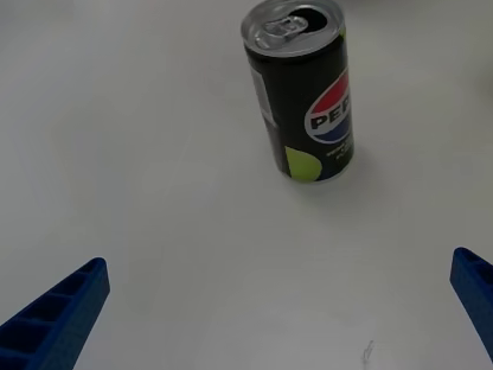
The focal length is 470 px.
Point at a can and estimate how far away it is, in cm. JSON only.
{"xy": [299, 58], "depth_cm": 21.5}
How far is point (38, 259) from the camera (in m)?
0.273
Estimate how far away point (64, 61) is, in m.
0.410
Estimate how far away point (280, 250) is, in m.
0.257
